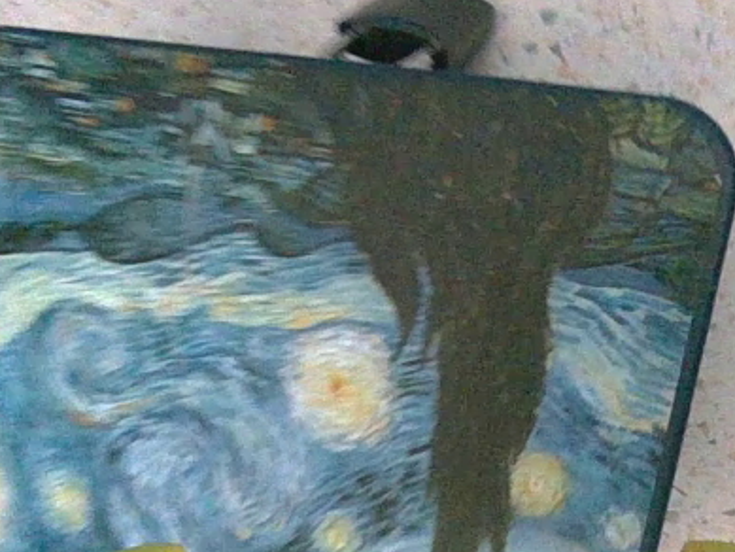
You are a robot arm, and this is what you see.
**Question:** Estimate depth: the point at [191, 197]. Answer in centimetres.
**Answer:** Close to 15.2 centimetres.

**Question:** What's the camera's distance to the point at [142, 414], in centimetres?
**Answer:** The depth is 15.9 centimetres.

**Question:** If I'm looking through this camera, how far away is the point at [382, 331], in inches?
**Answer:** About 5.3 inches.

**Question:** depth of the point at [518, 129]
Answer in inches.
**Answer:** The camera is 4.9 inches from the point at [518, 129].

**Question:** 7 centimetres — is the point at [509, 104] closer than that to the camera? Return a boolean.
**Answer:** False

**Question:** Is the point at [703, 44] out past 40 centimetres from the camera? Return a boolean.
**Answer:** False

